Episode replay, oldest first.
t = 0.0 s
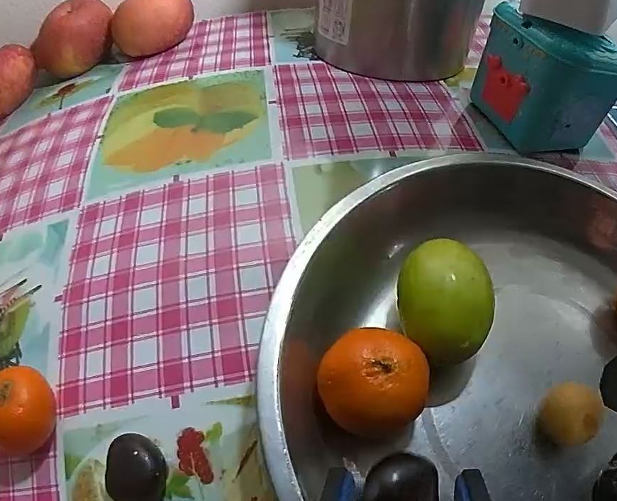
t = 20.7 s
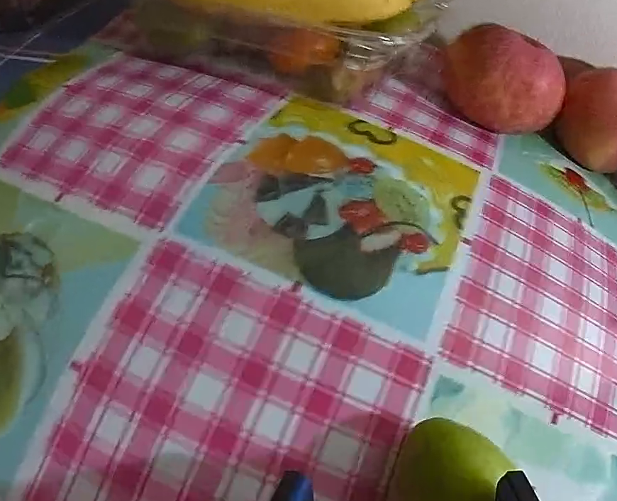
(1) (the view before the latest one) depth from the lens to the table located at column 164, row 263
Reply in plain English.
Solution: Its depth is about 0.207 m.
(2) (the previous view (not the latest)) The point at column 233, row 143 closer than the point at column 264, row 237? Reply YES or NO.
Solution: NO
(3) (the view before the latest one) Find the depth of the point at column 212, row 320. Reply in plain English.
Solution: I'd say 0.187 m.
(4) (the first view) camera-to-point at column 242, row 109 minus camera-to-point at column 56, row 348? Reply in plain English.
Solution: Around 0.097 m, I think.
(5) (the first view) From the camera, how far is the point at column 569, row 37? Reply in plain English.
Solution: 0.197 m, roughly.
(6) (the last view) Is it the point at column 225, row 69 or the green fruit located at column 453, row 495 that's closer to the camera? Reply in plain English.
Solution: Closer: the green fruit located at column 453, row 495
